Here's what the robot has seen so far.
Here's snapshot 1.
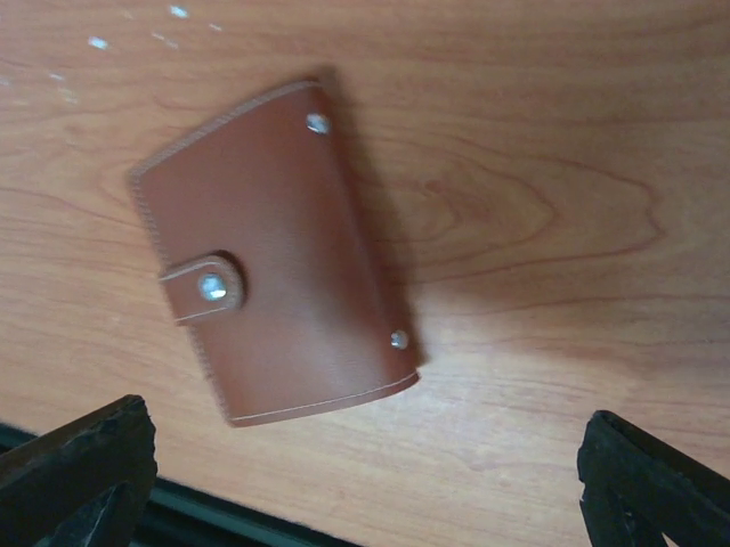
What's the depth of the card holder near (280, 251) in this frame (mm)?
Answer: The estimated depth of the card holder near (280, 251) from the camera is 142 millimetres.
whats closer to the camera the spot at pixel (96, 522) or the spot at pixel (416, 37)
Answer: The nearer to the camera, of the spot at pixel (96, 522) and the spot at pixel (416, 37), is the spot at pixel (96, 522).
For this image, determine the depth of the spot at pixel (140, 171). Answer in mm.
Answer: The range from the camera to the spot at pixel (140, 171) is 162 millimetres.
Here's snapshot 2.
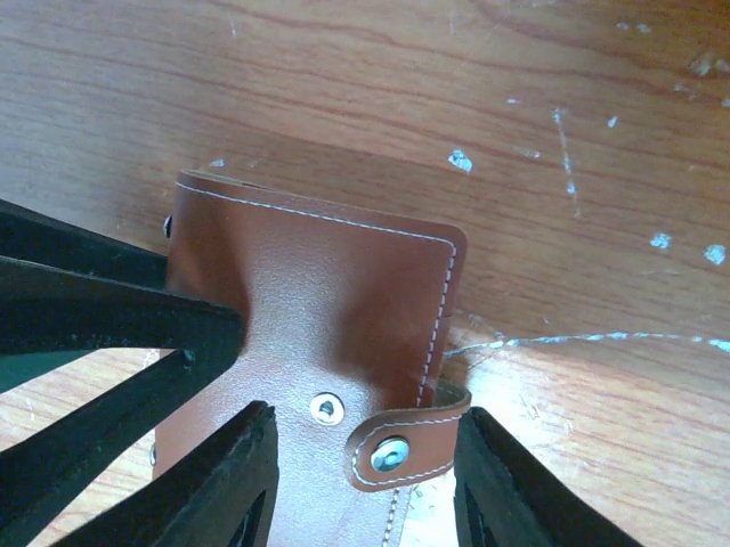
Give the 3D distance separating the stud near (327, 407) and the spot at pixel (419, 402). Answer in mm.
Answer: The segment joining the stud near (327, 407) and the spot at pixel (419, 402) has a length of 23 millimetres.
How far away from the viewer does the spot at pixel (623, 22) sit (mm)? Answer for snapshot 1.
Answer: Looking through the camera, the spot at pixel (623, 22) is about 121 millimetres away.
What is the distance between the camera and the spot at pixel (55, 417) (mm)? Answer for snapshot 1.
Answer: The spot at pixel (55, 417) appears at a camera distance of 221 millimetres.
